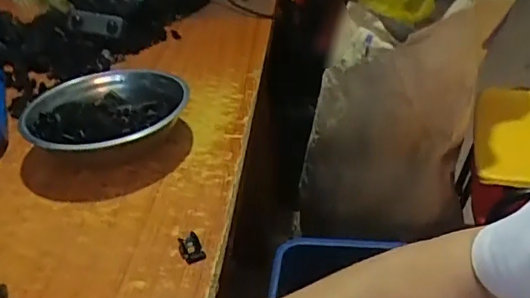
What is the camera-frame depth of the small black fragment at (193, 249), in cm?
50.3
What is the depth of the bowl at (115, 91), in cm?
66.7
